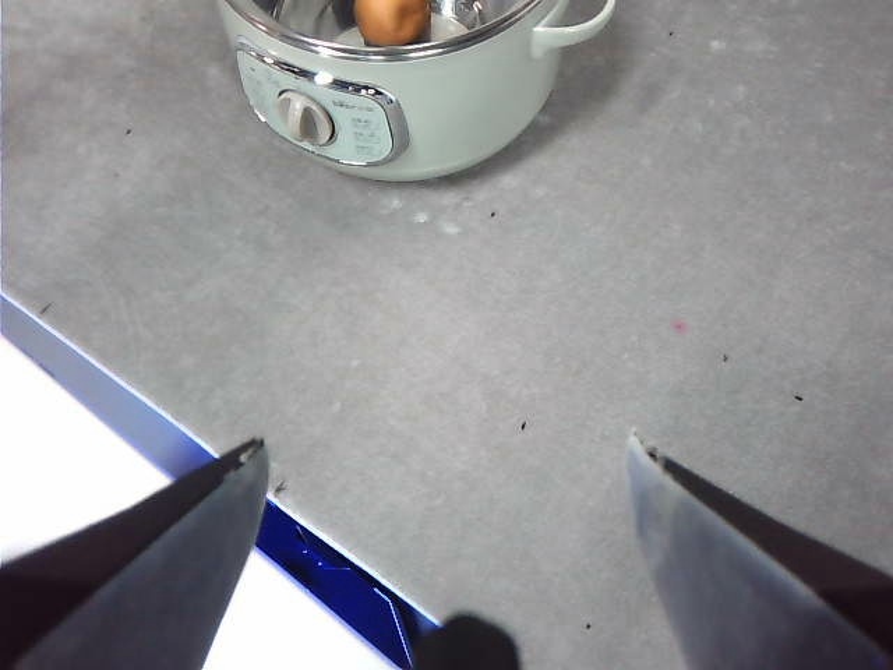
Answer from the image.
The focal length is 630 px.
how far is the pot at pixel [423, 110] off the gripper centerline, left or right (cm)? Reply in plain English.
2 cm to the left to line up with the pot at pixel [423, 110].

Give the along-axis distance from the fingertip plane to the pot at pixel [423, 110]. (in cm) Tell me briefly.
About 31 cm.

